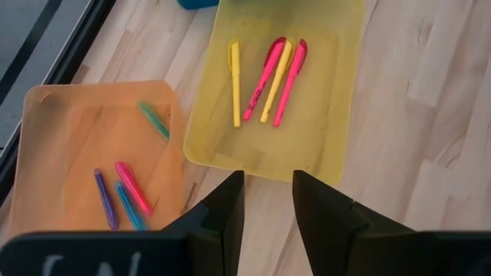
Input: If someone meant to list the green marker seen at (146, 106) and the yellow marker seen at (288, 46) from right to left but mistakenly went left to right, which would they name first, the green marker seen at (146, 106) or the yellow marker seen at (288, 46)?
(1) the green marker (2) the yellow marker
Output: (1) the green marker
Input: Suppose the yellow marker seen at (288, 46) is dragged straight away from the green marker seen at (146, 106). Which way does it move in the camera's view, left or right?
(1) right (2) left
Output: (1) right
